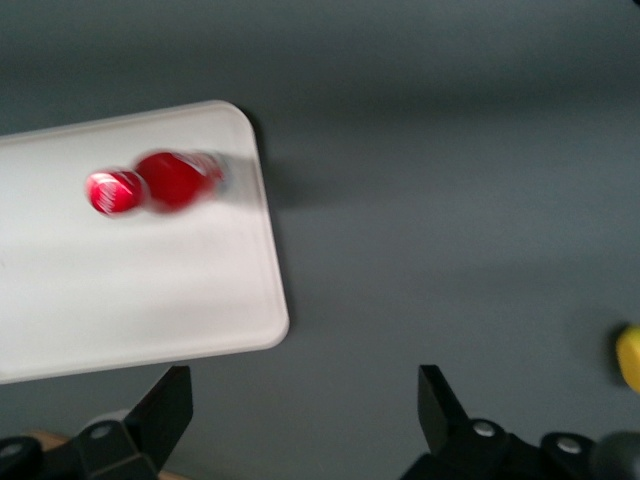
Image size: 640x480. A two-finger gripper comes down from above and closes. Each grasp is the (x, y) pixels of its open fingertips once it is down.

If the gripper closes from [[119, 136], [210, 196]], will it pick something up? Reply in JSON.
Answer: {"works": false, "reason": "slips"}

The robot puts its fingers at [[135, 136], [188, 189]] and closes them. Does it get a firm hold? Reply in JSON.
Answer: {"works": false, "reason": "slips"}

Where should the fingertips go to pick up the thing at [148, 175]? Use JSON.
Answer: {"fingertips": [[140, 151], [157, 224]]}

